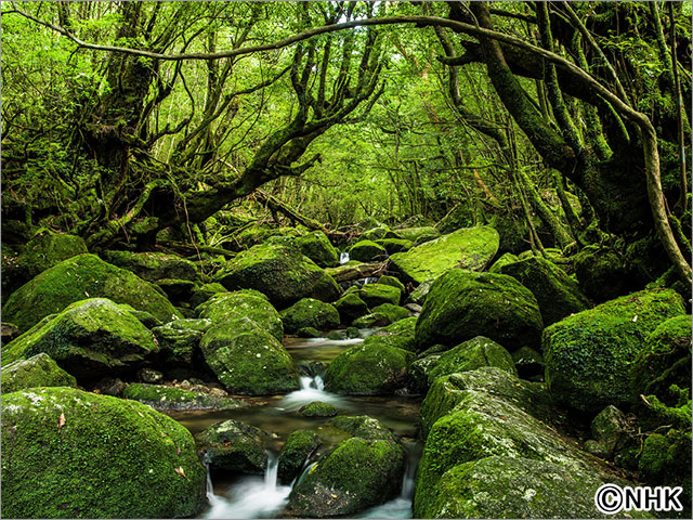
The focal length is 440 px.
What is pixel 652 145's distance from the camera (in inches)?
153

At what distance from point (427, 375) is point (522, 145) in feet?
29.3

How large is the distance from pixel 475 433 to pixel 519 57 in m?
5.03

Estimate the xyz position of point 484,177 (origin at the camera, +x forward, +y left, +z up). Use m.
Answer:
(11.95, -3.76, 2.26)

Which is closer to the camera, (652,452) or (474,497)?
(474,497)

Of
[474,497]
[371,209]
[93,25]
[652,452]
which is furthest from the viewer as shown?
[371,209]

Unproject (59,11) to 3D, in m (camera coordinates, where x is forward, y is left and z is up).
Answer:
(8.93, 5.86, 5.06)

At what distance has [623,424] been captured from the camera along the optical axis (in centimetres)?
368

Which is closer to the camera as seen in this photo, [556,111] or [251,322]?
[556,111]

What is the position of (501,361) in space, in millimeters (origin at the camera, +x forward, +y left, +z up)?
(5609, -1988, -1296)

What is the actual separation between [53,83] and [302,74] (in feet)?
18.0

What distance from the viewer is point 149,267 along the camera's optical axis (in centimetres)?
1107

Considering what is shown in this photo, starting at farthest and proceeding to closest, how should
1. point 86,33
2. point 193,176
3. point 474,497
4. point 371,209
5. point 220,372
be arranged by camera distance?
point 371,209 → point 193,176 → point 86,33 → point 220,372 → point 474,497

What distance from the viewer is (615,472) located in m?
3.21

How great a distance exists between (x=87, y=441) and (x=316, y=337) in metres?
7.01

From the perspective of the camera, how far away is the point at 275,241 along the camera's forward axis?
14289mm

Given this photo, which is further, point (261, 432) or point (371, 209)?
point (371, 209)

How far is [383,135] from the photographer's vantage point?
15617 mm

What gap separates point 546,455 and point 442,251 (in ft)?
39.5

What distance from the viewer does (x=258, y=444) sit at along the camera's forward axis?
455 centimetres

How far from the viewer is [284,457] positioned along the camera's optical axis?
4.33 meters

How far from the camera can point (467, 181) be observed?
12234 millimetres

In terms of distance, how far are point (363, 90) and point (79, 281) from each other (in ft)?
25.3
